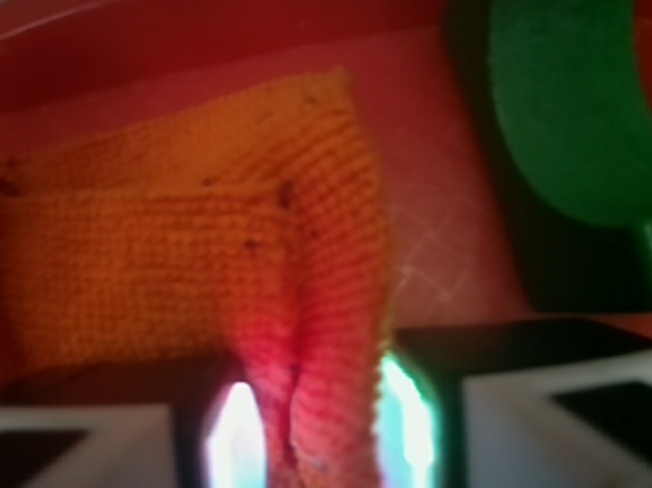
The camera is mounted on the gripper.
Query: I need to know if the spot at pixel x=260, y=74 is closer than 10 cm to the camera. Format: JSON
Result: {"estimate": true}
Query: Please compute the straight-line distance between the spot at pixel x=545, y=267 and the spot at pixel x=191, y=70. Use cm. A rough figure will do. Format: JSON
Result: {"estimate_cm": 8}
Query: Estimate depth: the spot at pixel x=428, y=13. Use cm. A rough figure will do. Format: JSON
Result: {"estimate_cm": 7}
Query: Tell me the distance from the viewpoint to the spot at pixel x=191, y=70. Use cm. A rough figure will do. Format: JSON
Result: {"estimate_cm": 7}
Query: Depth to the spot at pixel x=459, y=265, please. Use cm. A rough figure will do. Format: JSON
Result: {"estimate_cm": 7}
